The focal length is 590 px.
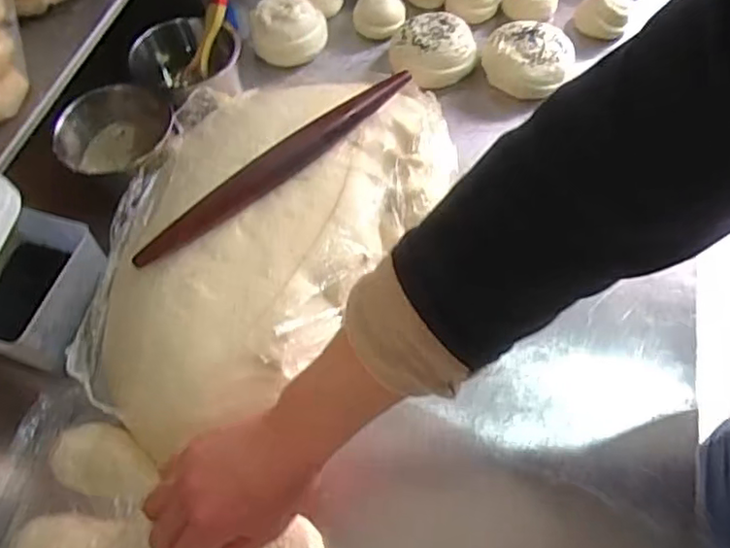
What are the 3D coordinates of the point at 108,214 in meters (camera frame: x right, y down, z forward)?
(-0.308, -0.072, 0.713)

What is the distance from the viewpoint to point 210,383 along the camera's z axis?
0.52 m

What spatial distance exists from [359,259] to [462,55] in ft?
1.09

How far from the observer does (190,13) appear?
718 mm

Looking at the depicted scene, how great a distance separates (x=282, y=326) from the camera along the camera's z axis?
52.6 centimetres

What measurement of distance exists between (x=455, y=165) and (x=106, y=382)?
16.07 inches

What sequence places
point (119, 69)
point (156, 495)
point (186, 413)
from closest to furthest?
1. point (156, 495)
2. point (186, 413)
3. point (119, 69)

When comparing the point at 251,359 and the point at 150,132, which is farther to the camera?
the point at 150,132

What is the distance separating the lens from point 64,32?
558 mm

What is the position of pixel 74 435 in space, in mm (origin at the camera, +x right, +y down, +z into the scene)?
(-263, 146, 538)

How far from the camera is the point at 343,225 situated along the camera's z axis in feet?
1.85

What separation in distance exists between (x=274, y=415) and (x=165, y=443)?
12.3 cm

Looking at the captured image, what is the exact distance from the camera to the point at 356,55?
0.82 m

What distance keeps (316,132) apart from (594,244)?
14.14 inches

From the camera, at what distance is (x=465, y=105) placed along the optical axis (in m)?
0.76

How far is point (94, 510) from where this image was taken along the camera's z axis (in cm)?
51.6

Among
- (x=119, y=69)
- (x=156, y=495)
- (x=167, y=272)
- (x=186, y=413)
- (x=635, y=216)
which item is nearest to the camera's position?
(x=635, y=216)

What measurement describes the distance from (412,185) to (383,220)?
1.87 inches

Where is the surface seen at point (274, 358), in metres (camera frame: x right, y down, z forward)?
(-0.078, 0.072, 0.511)

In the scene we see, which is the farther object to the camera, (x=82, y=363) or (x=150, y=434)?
(x=82, y=363)

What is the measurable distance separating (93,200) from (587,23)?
0.66 m

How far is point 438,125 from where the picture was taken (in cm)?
63.2

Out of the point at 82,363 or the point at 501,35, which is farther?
the point at 501,35
